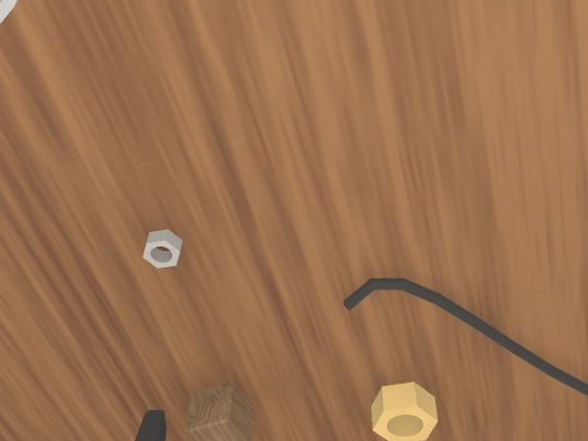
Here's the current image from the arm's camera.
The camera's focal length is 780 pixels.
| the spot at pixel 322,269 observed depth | 0.387 m. |
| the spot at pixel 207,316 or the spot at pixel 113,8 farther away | The spot at pixel 207,316. |
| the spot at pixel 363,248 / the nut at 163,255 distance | 0.096 m. |
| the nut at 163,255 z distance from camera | 0.380 m. |
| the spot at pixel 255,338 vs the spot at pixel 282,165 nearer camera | The spot at pixel 282,165. |
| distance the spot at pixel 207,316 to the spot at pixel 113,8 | 0.171 m. |
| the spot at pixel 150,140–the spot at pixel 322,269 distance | 0.106 m. |
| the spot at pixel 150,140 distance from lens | 0.343 m. |
